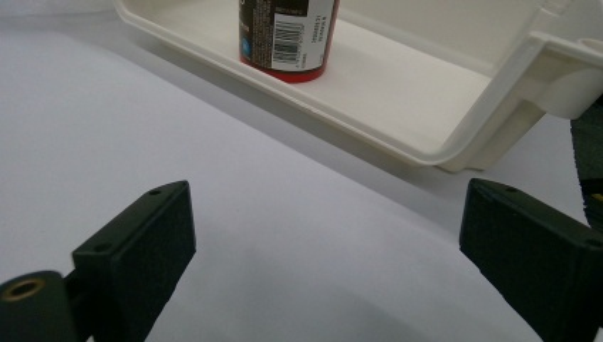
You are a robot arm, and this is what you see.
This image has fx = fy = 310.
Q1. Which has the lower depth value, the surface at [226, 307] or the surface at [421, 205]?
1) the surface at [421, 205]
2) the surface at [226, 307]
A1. 2)

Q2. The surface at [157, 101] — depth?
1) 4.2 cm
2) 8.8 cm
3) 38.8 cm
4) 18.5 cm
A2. 4)

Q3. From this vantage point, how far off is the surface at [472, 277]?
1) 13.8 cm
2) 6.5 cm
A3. 1)

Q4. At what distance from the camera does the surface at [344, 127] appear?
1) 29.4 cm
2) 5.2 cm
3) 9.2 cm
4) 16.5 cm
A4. 4)

